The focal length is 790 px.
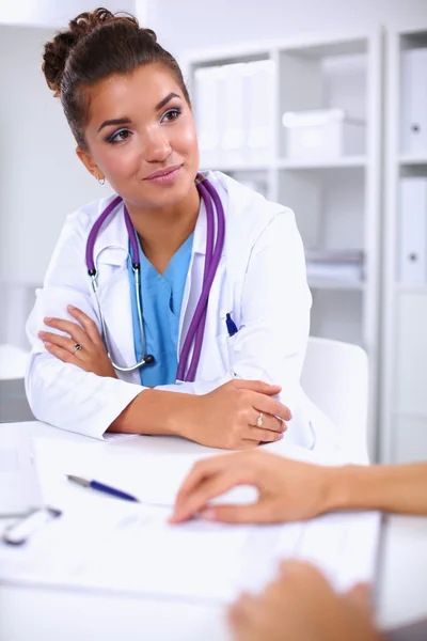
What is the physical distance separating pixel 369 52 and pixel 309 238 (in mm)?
657

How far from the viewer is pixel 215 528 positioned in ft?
2.14

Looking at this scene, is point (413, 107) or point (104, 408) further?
point (413, 107)

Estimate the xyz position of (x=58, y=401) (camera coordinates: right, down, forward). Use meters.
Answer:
(-0.21, 0.11, 1.10)

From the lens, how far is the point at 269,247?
47.5 inches

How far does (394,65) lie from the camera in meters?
2.44

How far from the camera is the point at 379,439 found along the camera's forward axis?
2598mm

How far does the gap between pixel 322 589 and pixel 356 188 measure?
97.0 inches

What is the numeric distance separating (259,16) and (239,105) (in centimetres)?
68

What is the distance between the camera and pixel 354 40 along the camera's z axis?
253cm

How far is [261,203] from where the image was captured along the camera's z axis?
4.21ft

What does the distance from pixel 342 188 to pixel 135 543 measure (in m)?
2.39

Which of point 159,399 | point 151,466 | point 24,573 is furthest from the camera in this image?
point 159,399

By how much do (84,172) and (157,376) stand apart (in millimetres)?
2243

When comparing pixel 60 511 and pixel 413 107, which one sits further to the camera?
pixel 413 107

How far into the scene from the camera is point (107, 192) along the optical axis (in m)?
3.62

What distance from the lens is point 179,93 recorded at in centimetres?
125

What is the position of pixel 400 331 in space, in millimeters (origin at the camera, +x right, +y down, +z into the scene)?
(595, 36, 2523)

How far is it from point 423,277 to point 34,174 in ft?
5.70

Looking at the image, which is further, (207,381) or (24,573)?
(207,381)

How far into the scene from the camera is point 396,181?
247 centimetres

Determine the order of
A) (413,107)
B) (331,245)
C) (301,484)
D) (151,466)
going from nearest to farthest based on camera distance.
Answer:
(301,484) < (151,466) < (413,107) < (331,245)

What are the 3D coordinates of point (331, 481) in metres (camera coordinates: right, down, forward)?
(0.10, 0.14, 0.69)
